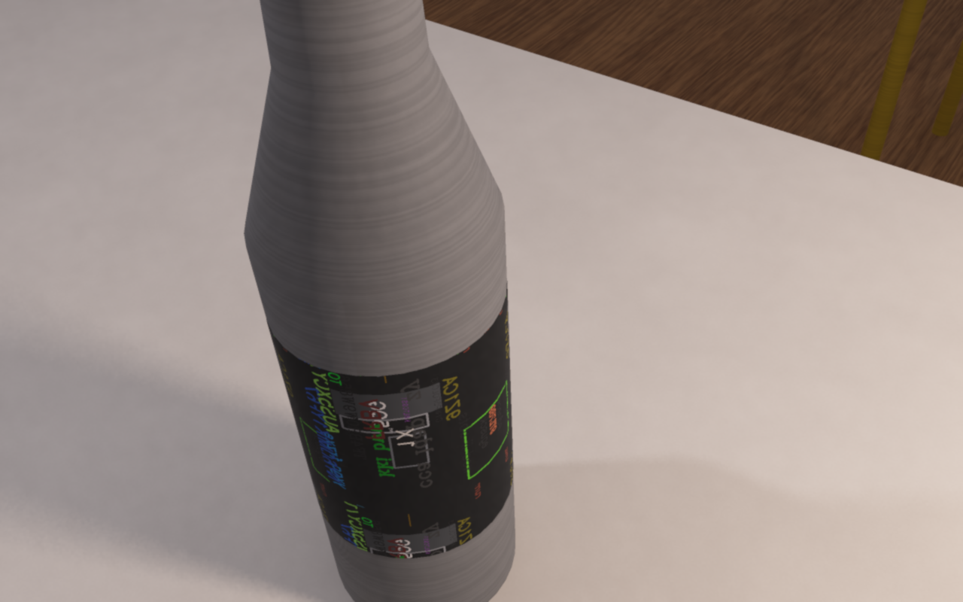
the spot at pixel (x=846, y=74) distance to camera (inches) = 71.7
greater camera distance (the spot at pixel (x=149, y=255), the spot at pixel (x=487, y=466)) = spot at pixel (x=149, y=255)
the spot at pixel (x=149, y=255) → the spot at pixel (x=387, y=564) length (inches) = 9.1
nearest to cam (the spot at pixel (x=739, y=212)|the spot at pixel (x=551, y=505)) = spot at pixel (x=551, y=505)
lens-to-spot at pixel (x=387, y=564) distance (inches) = 10.1
sensor-to-spot at pixel (x=328, y=299) distance (inches) = 7.4
distance from the spot at pixel (x=328, y=299) to the spot at pixel (x=846, y=74) (inches) = 73.4
the spot at pixel (x=551, y=505) → the spot at pixel (x=487, y=466) length (inches) = 3.0
